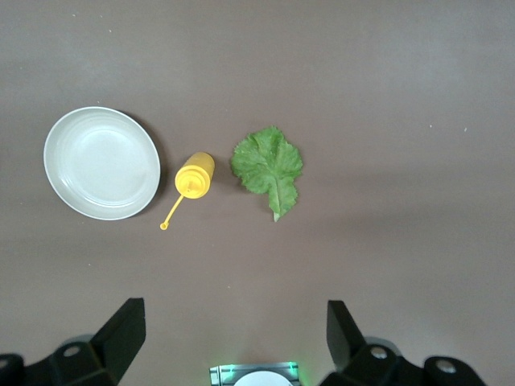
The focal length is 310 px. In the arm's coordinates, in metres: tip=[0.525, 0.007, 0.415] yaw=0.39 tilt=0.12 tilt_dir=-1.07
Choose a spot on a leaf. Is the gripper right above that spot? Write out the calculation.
Leaf: pixel (267, 162)
Spot straight below the gripper: (247, 176)
Error right in the image ≈ 0.035 m
Error up in the image ≈ 0.024 m
Image right, in the arm's axes = (cos(yaw), sin(yaw)) = (cos(0.39), sin(0.39)) = (0.925, 0.380)
Image up, in the arm's axes = (-sin(yaw), cos(yaw)) = (-0.380, 0.925)
Move = error right × image right + error up × image up = 0.035 × (0.925, 0.380) + 0.024 × (-0.380, 0.925) = (0.023, 0.036) m
Target = tip + move = (0.525, 0.007) + (0.023, 0.036) = (0.548, 0.043) m
Length of the move = √(0.023² + 0.036²) = 0.043 m
Lined up (within 0.02 m)? 0.043 ≥ 0.02, so no
